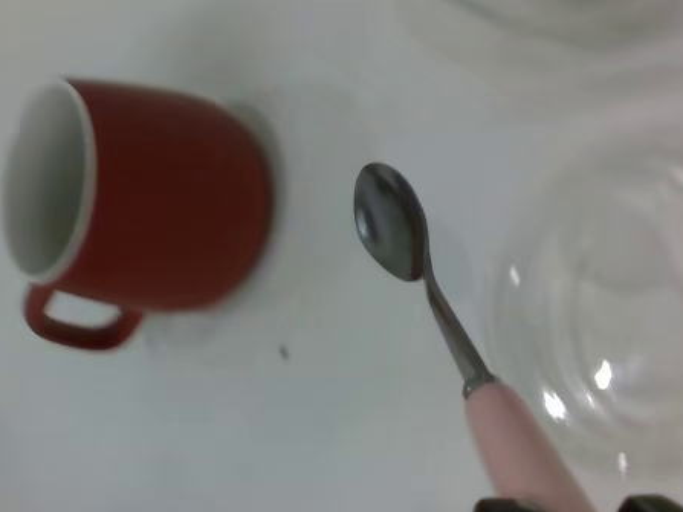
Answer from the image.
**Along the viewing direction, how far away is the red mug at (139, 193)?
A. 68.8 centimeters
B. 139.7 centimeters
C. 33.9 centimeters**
C. 33.9 centimeters

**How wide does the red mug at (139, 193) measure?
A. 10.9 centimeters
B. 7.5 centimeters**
A. 10.9 centimeters

